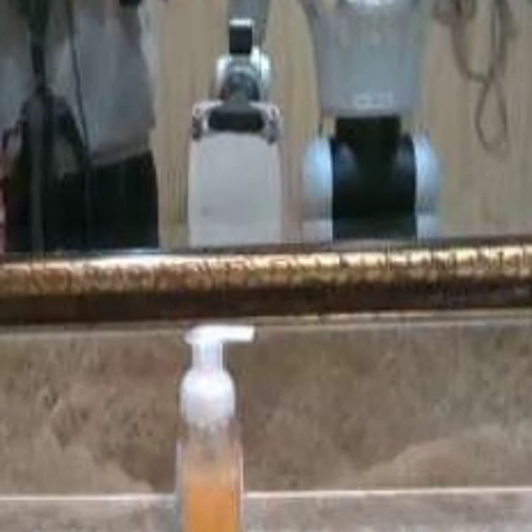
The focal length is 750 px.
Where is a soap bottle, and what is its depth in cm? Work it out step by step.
Pixel: (207, 466)
Endpoints: (177, 464), (241, 465)
Size in the image = sqrt((241 - 177)^2 + (465 - 464)^2) = 64 px
Real size ≈ 4.3 cm
Distance = focal length * real size / size in the image = 750 * 4.3 / 64 = 50.4 cm
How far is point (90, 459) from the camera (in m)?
0.60
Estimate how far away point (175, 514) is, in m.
0.59
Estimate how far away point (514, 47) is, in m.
2.46
